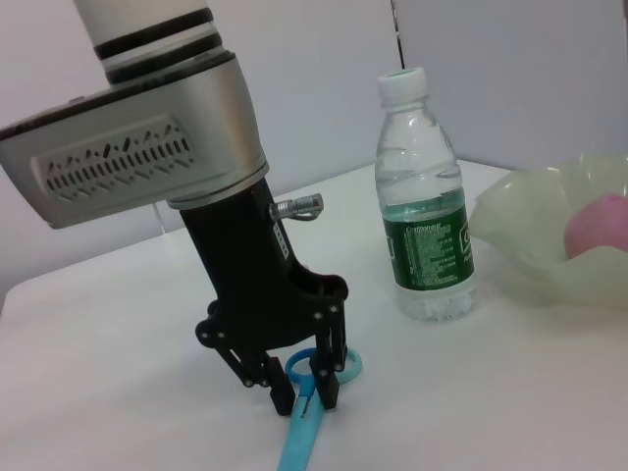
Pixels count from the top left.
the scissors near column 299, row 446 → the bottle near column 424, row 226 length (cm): 16
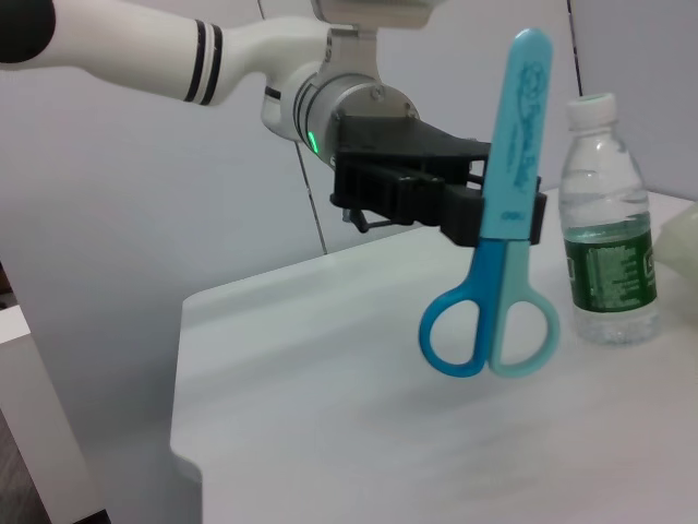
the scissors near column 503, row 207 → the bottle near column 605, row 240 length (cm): 19
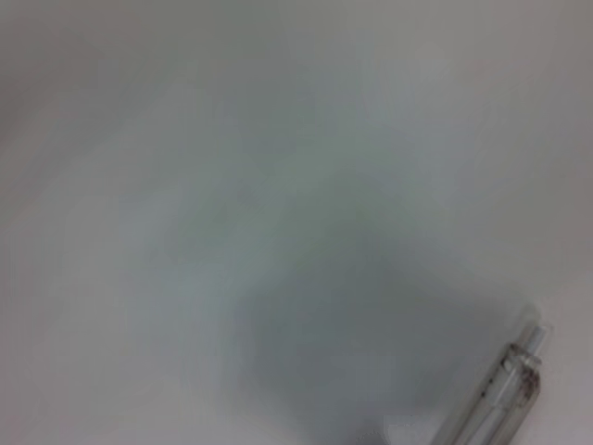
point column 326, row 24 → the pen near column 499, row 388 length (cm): 14
